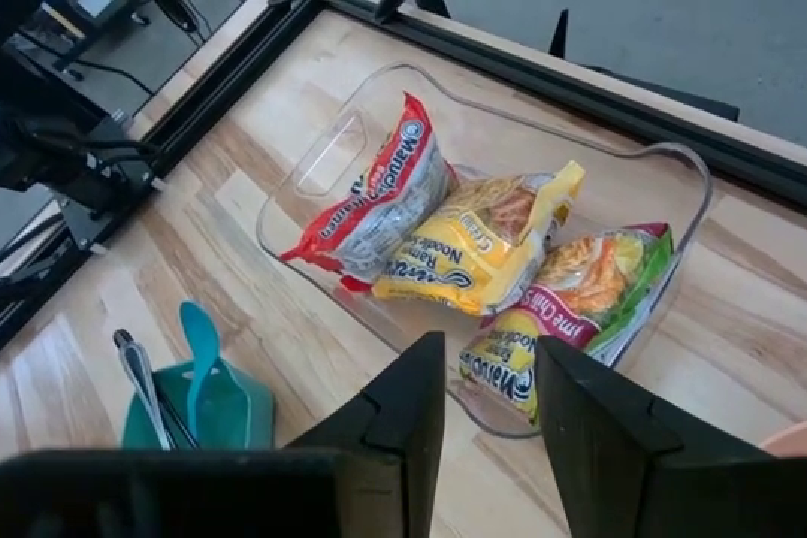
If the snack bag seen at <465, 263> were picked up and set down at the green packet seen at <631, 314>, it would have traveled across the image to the right.
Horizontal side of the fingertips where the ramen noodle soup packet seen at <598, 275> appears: right
